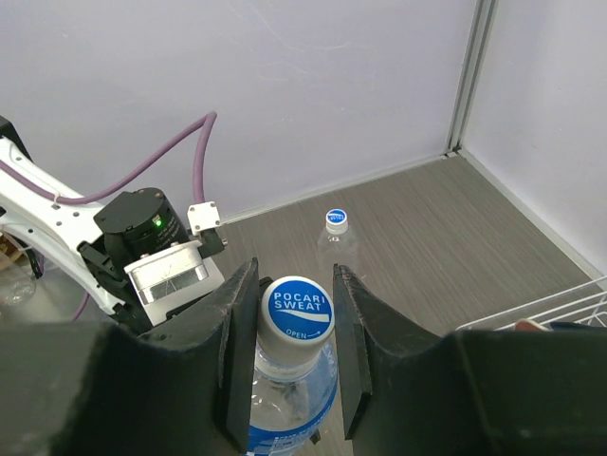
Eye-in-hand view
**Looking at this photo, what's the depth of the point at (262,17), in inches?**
24.9 inches

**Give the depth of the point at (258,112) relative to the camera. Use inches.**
29.6 inches

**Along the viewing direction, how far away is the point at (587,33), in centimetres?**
57.3 centimetres

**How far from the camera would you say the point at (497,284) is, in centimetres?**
65.8 centimetres

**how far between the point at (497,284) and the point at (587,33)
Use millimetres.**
423 millimetres

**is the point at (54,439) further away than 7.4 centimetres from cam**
no

